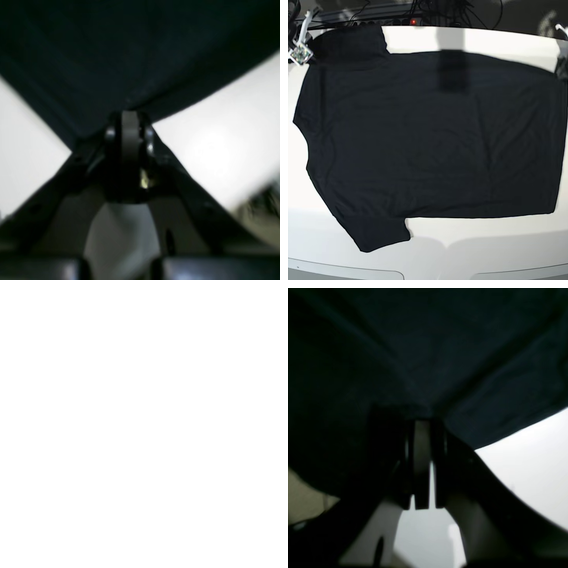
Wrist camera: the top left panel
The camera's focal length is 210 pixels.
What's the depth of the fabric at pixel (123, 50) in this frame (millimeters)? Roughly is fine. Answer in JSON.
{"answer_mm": 165}
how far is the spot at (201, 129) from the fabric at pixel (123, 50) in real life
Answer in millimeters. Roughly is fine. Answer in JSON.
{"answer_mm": 88}
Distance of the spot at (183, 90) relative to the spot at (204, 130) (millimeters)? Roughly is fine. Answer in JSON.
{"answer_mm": 37}
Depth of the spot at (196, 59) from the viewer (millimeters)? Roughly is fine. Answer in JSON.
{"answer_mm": 163}
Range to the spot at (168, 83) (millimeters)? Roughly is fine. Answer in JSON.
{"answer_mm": 162}
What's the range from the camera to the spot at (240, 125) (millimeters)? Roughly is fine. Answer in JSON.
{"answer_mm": 171}
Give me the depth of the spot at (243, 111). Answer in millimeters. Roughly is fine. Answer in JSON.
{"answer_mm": 172}
